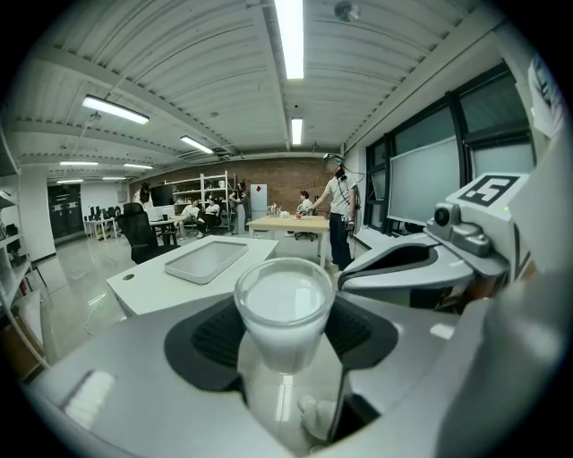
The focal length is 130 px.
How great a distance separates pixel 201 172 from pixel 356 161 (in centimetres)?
511.6

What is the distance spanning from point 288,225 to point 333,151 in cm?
374.2

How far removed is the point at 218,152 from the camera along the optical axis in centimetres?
367.5

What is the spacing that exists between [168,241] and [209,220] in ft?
5.978

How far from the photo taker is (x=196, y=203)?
3457mm

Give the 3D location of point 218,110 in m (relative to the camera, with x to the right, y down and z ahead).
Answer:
(-1.261, -2.182, 1.856)

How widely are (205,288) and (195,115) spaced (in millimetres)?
3183

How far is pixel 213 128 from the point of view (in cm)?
246.8

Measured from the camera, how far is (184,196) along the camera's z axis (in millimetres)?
4203

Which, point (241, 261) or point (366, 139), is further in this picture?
point (366, 139)

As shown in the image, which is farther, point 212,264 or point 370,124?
point 370,124

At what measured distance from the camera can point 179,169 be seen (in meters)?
4.331

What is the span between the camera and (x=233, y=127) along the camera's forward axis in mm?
2570

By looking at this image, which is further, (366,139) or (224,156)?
(224,156)

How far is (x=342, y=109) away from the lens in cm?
189.3

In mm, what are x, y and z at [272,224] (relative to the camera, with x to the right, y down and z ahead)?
(-154, -38, 1500)

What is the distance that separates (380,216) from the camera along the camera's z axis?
9.404 ft

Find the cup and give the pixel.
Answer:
(285, 309)
